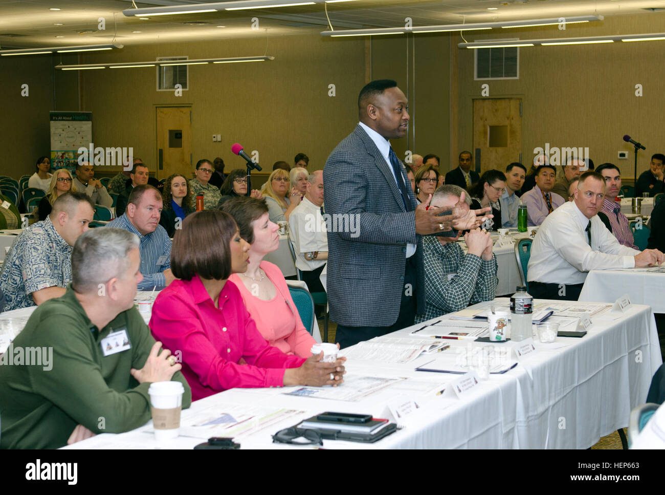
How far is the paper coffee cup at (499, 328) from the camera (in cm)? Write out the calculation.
Endpoints: (498, 311), (498, 341)
Actual span ≈ 11.3 cm
Span in pixels = 341 − 311 = 30 px
Focal length ≈ 760 px
Distance from the camera = focal length × actual span ÷ span in pixels = 760 × 11.3 ÷ 30 = 286.3 cm
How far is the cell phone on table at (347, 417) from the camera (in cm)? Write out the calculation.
Endpoints: (316, 415), (372, 419)
Actual span ≈ 13.4 cm
Span in pixels = √((372 − 316)² + (419 − 415)²) = 56 px
Distance from the camera = focal length × actual span ÷ span in pixels = 760 × 13.4 ÷ 56 = 181.9 cm
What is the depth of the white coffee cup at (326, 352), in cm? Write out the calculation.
Endpoints: (310, 350), (339, 350)
Actual span ≈ 8.3 cm
Span in pixels = 339 − 310 = 29 px
Distance from the camera = focal length × actual span ÷ span in pixels = 760 × 8.3 ÷ 29 = 217.5 cm
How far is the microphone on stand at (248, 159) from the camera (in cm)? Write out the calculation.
Endpoints: (232, 144), (259, 171)
Actual span ≈ 28.0 cm
Span in pixels = √((259 − 232)² + (171 − 144)²) = 38 px
Distance from the camera = focal length × actual span ÷ span in pixels = 760 × 28.0 ÷ 38 = 560.0 cm
